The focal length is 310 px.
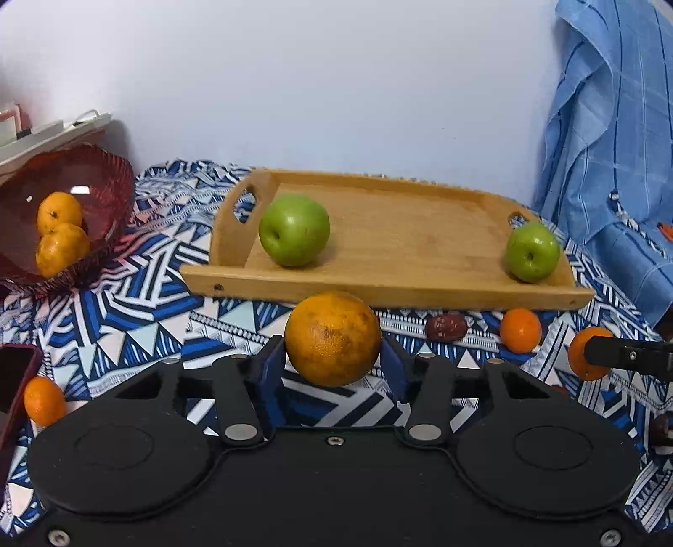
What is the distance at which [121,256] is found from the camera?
0.281 metres

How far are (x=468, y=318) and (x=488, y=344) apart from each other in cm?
2.9

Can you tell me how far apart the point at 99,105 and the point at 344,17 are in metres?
0.537

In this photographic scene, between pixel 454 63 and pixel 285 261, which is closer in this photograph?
pixel 285 261

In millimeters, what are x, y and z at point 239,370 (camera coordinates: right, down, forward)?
(-32, 35, 97)

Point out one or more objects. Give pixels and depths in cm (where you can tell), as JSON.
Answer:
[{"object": "blue fabric", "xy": [610, 126]}, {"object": "wooden tray", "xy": [421, 290], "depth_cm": 22.5}, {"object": "red bowl", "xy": [107, 172], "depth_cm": 30.1}]

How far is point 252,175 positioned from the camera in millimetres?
363

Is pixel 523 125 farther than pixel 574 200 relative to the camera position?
Yes

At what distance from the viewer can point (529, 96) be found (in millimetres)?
505

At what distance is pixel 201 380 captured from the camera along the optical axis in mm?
87

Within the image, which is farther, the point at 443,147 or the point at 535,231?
the point at 443,147

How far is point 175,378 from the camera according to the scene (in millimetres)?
80

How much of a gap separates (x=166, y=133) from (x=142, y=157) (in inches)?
3.24

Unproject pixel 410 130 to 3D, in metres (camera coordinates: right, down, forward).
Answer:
(0.147, -0.262, 0.560)

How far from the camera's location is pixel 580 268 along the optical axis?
0.346m

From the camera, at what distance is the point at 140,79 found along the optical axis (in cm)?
45.7

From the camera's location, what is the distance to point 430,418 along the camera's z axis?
0.212 feet

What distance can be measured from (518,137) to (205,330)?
2.262 feet
